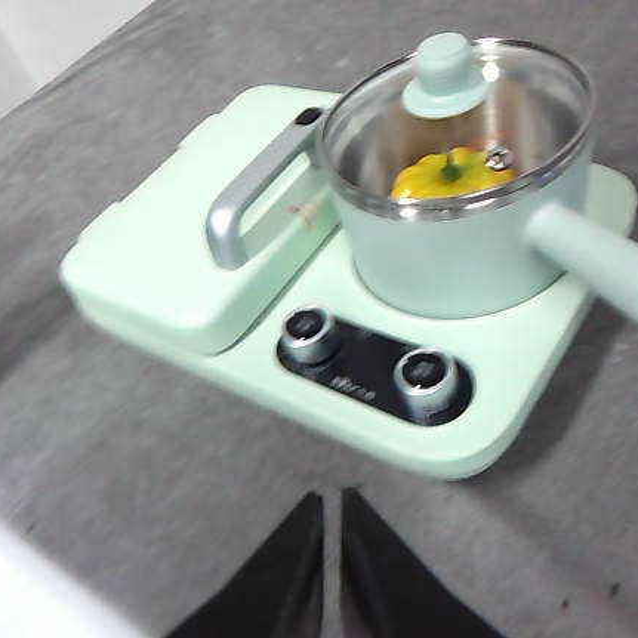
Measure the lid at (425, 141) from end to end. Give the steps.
Real size ≈ 15.2 cm
Edge pixels: (336, 186), (576, 66)
Size in pixels = √((576 - 336)² + (186 - 66)²) = 268 px
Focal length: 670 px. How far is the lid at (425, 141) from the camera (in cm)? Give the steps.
Depth = focal length · real size / size in pixels = 670 · 15.2 / 268 = 38.0 cm
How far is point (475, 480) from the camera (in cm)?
39.9
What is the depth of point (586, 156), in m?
0.365
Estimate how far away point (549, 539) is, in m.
0.367
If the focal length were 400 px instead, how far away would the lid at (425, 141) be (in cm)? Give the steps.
Depth = focal length · real size / size in pixels = 400 · 15.2 / 268 = 22.7 cm
